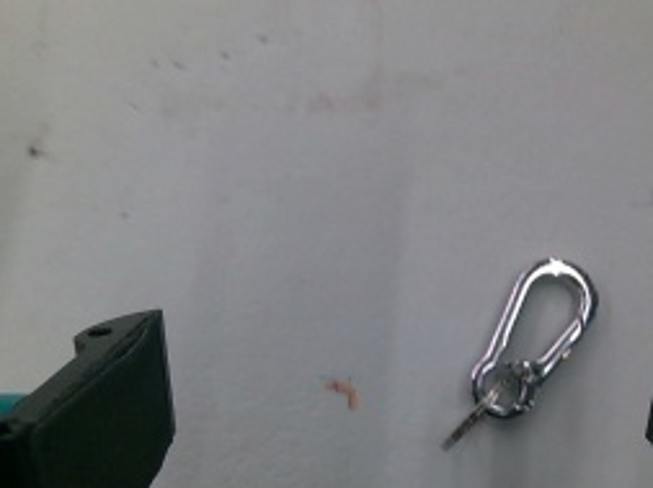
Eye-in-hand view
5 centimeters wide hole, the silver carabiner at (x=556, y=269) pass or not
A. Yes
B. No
A.
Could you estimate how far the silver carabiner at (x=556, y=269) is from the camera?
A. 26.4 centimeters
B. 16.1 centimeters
B.
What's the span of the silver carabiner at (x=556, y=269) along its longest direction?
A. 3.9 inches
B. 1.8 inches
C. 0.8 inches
B.
